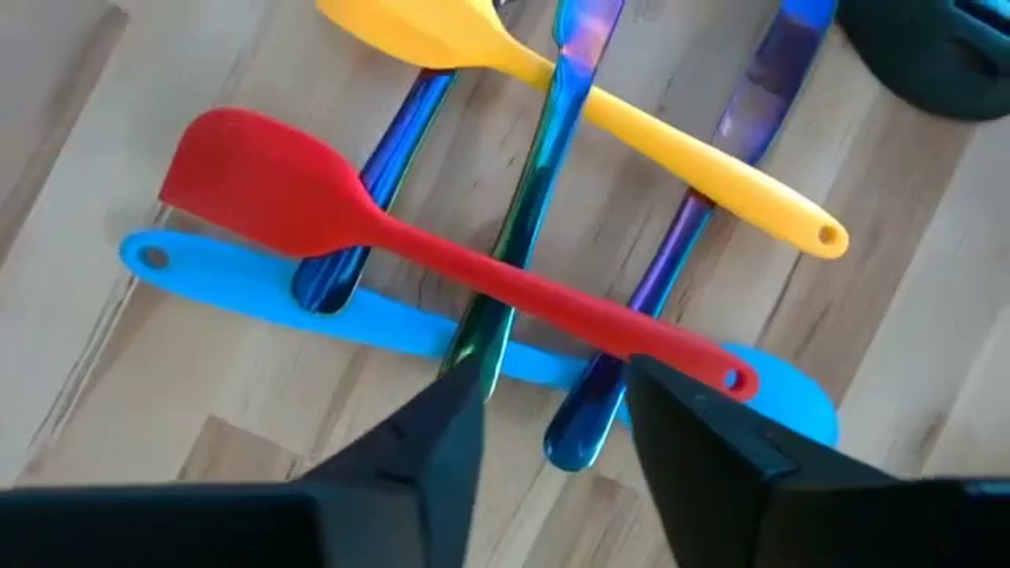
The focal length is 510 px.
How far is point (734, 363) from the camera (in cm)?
17.2
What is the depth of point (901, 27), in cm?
19.3
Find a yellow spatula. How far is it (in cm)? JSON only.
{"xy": [444, 33], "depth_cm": 16.6}
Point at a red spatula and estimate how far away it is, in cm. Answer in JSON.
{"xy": [258, 179], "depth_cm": 16.4}
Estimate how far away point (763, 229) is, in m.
0.182
